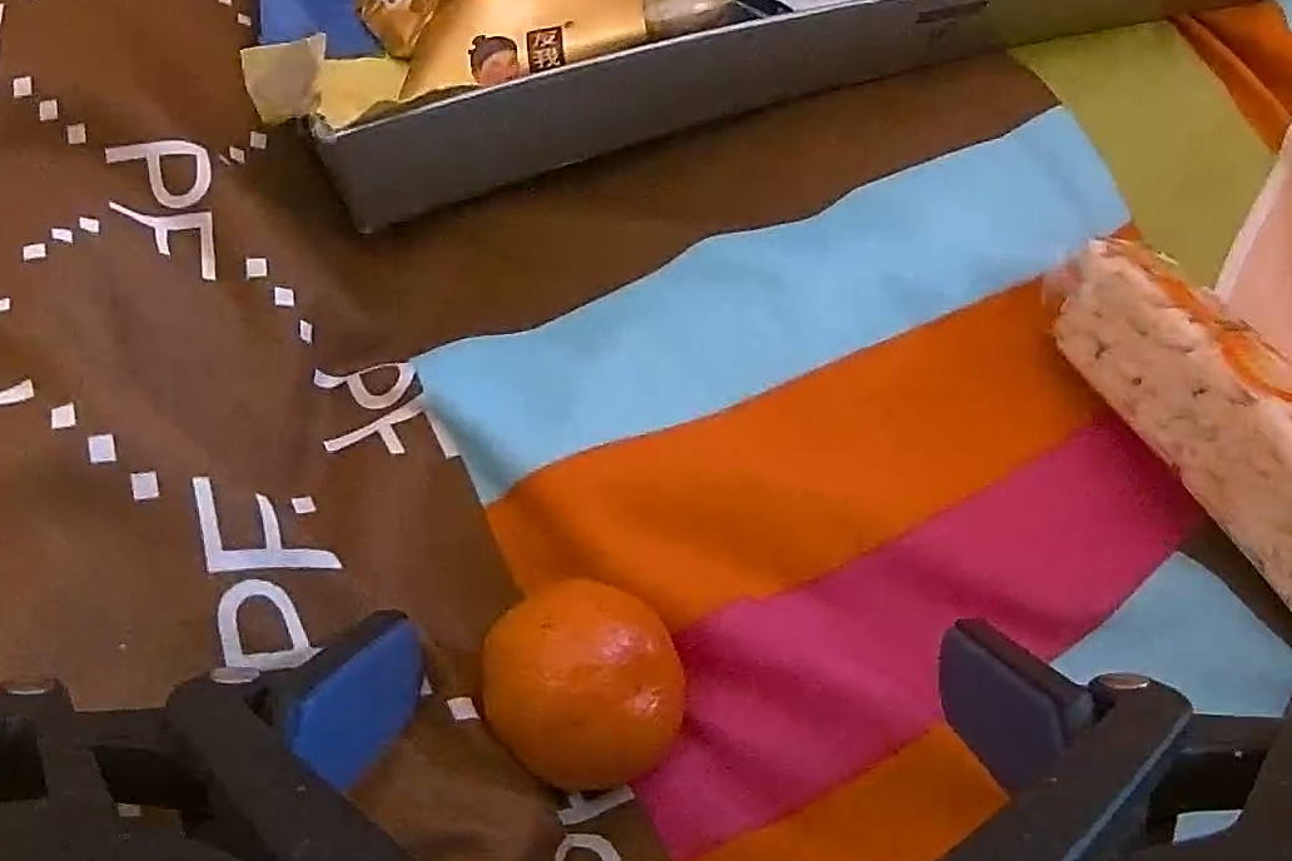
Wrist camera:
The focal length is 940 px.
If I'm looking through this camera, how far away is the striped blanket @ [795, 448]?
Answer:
The striped blanket sits about 19 centimeters away.
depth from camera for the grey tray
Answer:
Maybe 23 centimeters.
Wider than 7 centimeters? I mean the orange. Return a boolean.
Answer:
False
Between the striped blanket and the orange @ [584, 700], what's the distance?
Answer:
The distance is about 7 centimeters.
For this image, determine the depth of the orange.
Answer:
The camera is 15 centimeters from the orange.
